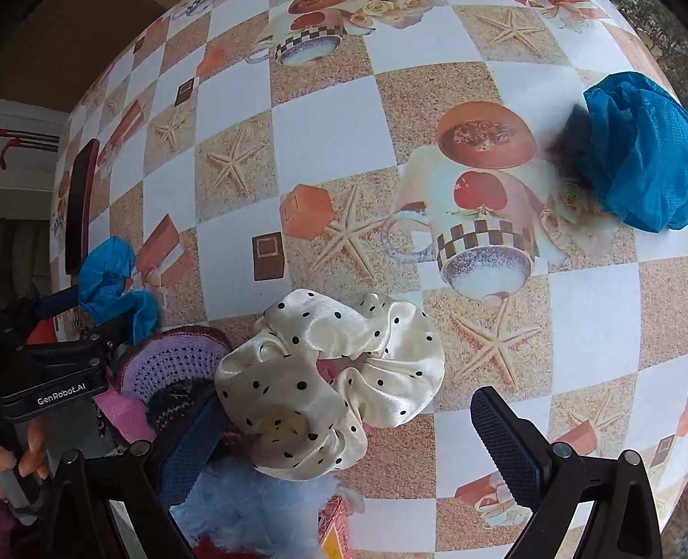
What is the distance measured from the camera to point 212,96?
0.171 m

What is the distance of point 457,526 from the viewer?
0.416ft

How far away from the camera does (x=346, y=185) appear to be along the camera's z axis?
143 mm

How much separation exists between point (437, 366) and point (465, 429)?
0.051m

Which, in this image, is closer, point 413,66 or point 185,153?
point 413,66

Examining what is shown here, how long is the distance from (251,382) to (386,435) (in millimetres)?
92

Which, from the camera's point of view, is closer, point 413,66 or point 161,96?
point 413,66

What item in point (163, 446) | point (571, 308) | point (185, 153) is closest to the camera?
point (163, 446)

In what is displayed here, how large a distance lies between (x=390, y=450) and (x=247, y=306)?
0.384 feet

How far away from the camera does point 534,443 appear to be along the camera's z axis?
0.059 metres

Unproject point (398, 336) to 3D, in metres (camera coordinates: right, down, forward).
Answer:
(0.024, 0.025, 0.122)

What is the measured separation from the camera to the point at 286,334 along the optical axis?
95 millimetres

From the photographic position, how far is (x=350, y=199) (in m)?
0.143

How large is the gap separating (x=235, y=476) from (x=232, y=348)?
78 millimetres

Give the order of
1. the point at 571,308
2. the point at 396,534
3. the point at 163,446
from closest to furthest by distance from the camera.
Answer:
the point at 163,446 → the point at 571,308 → the point at 396,534

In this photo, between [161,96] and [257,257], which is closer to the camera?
[257,257]

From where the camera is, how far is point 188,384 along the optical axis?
11.2 cm

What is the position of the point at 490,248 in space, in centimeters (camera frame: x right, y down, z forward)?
(6.9, -1.6, 12.4)

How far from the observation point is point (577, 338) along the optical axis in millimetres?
110

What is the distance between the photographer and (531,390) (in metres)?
0.117

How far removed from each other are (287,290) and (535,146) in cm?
15.6

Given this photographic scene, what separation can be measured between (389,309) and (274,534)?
125 millimetres

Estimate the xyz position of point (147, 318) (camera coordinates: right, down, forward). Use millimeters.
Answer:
(-131, 23, 158)
